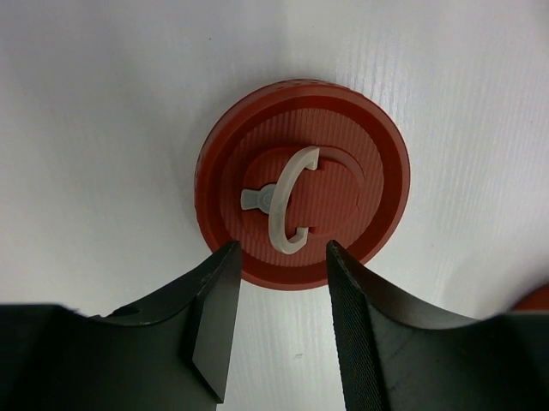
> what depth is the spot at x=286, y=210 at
17.6cm
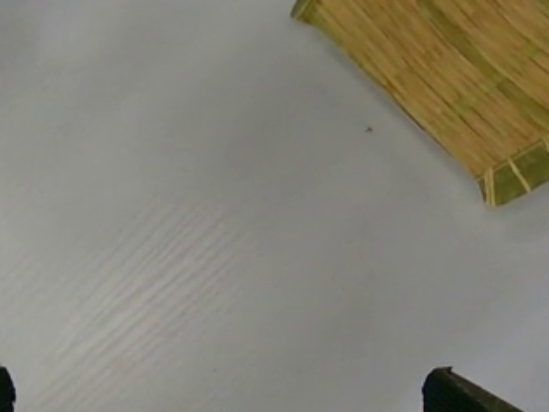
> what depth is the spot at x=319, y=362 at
31.6cm
